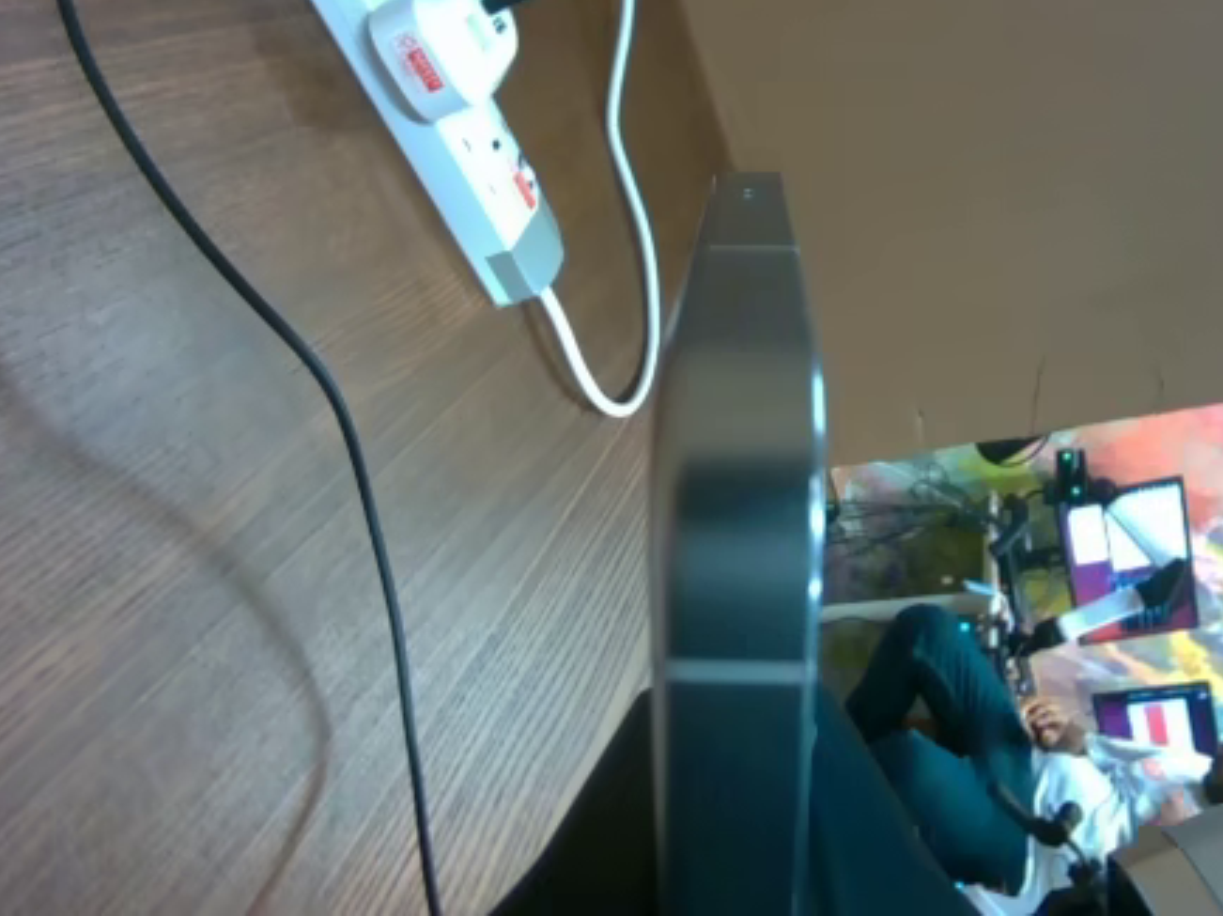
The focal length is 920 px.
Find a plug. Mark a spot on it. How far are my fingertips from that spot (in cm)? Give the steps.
Where the fingertips would meet: at (725, 734), depth ≈ 9.5 cm
Plug: at (446, 43), depth ≈ 36.2 cm
Forward = object depth - fingertip depth = 36.2 - 9.5 = 26.7 cm
Right of the fingertips ≈ -11.4 cm
Down from the fingertips ≈ -18.0 cm
Straight-line distance = √(forward² + right² + down²) = √(26.7² + (-11.4)² + (-18.0)²) = 34.2 cm
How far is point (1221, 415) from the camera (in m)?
2.517
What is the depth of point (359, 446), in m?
0.350
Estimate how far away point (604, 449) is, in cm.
54.9
